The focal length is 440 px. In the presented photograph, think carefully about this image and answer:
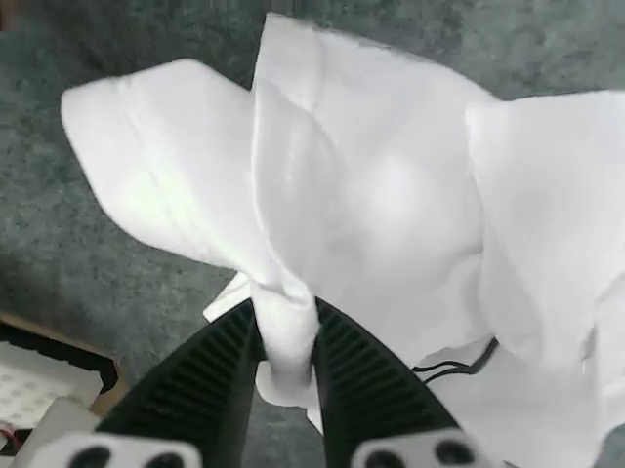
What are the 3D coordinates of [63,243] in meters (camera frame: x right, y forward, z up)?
(-0.119, 0.204, -0.004)

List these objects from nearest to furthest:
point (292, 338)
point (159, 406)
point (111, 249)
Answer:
point (159, 406), point (292, 338), point (111, 249)

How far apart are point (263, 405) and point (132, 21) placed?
0.643ft

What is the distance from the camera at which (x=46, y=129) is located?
0.183m

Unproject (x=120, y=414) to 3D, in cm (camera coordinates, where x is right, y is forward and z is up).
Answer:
(-3.7, 8.1, -3.3)

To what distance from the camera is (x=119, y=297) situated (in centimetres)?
21.6

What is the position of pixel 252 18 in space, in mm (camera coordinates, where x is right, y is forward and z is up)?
(-26, 167, 82)

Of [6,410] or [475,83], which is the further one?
[6,410]

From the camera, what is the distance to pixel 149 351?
22.9 cm

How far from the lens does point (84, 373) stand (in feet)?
0.745

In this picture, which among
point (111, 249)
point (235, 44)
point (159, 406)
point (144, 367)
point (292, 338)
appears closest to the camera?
point (159, 406)

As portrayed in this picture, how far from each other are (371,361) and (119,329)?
16.7 centimetres

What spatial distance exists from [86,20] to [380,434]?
173mm

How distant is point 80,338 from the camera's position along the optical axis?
226 mm

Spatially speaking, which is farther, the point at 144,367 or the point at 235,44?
the point at 144,367

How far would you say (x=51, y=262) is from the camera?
20.8cm

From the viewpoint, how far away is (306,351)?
0.391ft

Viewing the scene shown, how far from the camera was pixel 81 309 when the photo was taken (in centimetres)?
21.9

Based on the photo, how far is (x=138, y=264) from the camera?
209mm

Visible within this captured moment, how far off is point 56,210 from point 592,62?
0.775ft

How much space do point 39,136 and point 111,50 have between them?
0.164 feet

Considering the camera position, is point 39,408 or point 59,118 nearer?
point 59,118

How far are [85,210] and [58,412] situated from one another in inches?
4.25
